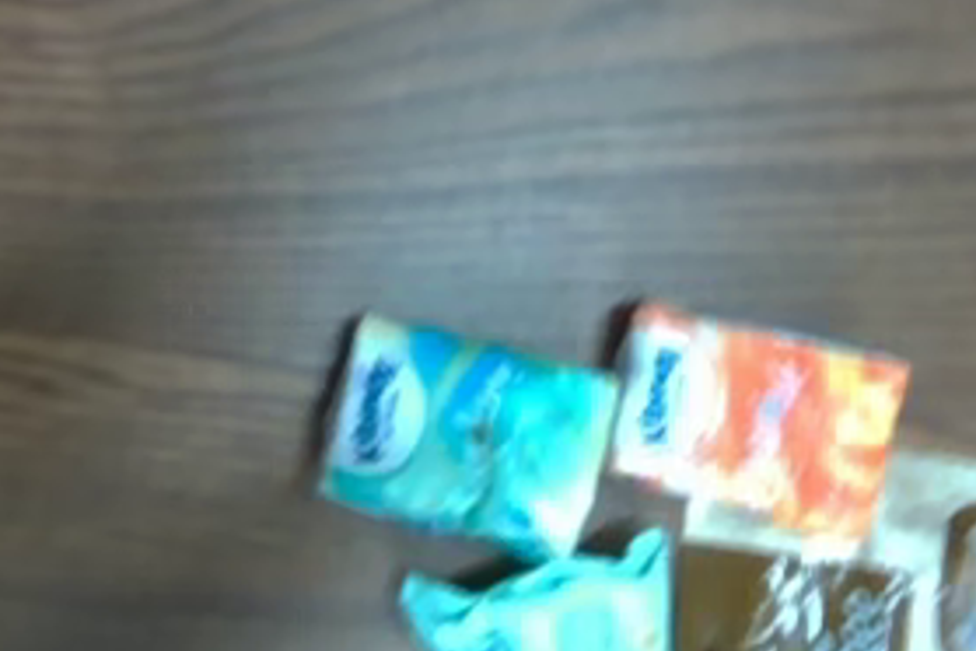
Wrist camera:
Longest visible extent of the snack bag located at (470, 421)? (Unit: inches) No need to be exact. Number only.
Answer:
3
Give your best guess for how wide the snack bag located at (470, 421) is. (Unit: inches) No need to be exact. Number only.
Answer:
2
